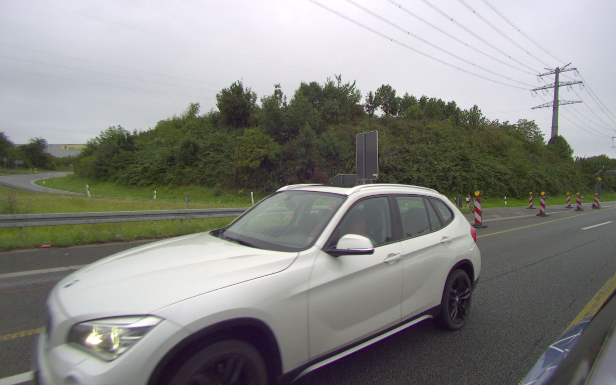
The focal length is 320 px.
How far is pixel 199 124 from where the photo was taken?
4625cm

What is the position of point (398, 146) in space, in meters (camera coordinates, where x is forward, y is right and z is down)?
(37.05, 11.04, -4.79)

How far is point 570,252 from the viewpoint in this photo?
779 cm

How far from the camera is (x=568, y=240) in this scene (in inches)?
379

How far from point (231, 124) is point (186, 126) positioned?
246 inches

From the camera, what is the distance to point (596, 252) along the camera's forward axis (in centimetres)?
774

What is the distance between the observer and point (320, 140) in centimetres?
3799

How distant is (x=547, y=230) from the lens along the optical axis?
11808 millimetres

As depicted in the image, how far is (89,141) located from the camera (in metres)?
54.0

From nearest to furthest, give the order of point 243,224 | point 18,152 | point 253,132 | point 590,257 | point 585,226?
point 243,224, point 590,257, point 585,226, point 253,132, point 18,152

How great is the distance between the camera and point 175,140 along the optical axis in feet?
139

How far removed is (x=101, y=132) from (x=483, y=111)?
7418cm

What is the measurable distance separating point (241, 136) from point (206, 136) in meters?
9.88

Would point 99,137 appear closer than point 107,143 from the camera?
No

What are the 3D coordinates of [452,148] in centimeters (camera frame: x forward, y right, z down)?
(4348, 2033, -538)

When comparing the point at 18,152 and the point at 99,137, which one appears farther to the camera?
the point at 18,152

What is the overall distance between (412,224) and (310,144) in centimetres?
3045

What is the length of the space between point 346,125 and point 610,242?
111 feet

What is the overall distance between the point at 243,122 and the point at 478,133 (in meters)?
39.9

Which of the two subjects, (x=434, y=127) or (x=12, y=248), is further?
(x=434, y=127)

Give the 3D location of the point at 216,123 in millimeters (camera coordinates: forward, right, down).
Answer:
(48336, -13242, -9617)

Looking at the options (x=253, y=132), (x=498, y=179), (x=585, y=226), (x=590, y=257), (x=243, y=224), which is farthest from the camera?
(x=498, y=179)

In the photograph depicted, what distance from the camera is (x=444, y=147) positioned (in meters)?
43.3
